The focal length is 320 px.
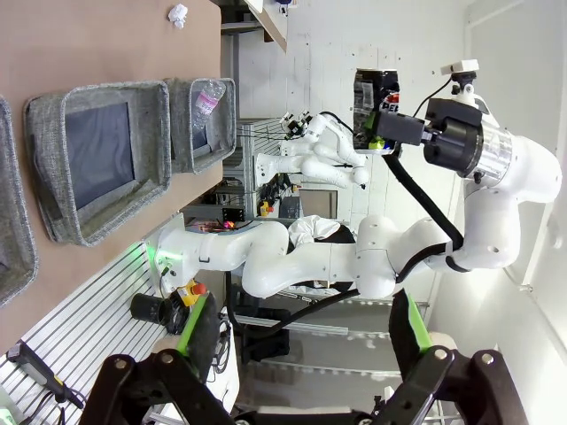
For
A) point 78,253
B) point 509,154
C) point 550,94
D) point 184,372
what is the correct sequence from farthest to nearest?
point 550,94, point 78,253, point 509,154, point 184,372

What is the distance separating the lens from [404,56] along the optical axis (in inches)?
111.93

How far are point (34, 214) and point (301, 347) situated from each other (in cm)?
346.4

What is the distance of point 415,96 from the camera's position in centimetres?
296.1

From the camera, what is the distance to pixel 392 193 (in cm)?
334.9

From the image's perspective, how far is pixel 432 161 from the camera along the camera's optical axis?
1.247 feet

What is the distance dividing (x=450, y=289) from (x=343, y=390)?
63.51 inches

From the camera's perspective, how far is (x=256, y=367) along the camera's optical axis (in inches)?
126.52

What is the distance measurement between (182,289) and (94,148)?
2.208 feet

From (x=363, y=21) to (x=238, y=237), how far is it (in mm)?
2927

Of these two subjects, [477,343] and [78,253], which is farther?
[477,343]

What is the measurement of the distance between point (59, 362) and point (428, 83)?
3503 mm

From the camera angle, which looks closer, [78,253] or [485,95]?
[78,253]

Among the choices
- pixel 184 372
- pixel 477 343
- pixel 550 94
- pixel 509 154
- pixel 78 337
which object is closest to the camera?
pixel 184 372

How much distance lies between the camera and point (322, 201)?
104.66 inches

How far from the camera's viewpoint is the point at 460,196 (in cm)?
315.6

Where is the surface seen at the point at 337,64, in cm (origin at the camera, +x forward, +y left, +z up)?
(302.2, -53.8, 157.3)

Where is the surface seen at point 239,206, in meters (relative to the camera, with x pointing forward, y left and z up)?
(2.131, 0.306, 0.071)

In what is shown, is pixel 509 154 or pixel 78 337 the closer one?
pixel 509 154

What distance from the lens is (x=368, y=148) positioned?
37.5 cm

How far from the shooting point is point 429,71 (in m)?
2.838

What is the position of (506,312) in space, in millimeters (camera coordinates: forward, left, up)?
(1974, -1685, -724)

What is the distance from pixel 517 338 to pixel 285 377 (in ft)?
7.463
